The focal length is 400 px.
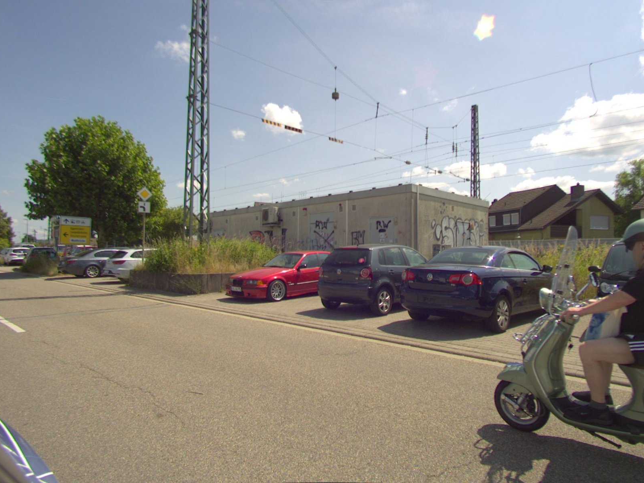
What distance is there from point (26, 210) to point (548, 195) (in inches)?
1638

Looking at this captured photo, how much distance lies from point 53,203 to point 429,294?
22505mm

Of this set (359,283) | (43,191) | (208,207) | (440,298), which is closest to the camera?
(440,298)

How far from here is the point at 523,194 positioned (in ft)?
136

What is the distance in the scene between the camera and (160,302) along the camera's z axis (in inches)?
450

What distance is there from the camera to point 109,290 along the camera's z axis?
14829 millimetres

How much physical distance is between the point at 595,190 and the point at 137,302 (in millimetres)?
39719

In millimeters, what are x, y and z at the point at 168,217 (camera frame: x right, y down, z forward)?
(-10952, -1642, 28994)

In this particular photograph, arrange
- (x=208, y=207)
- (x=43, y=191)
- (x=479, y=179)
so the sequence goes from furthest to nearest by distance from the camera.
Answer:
1. (x=479, y=179)
2. (x=43, y=191)
3. (x=208, y=207)

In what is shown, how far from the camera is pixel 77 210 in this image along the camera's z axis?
2283cm

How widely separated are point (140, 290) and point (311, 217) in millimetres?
7342

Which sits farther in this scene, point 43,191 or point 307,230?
point 43,191

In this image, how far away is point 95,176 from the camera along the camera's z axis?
893 inches

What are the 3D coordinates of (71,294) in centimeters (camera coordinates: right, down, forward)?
(-859, 175, 1397)

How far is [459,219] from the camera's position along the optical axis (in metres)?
16.2

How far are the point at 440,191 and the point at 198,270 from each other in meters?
9.14

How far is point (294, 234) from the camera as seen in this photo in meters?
18.4

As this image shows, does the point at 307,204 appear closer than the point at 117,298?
No

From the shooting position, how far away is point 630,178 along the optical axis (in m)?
48.9

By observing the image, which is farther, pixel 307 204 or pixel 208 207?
pixel 307 204

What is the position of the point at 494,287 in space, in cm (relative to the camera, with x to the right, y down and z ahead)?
(269, 70, 619)

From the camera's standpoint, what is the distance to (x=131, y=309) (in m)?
10.3

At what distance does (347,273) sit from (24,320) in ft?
22.6
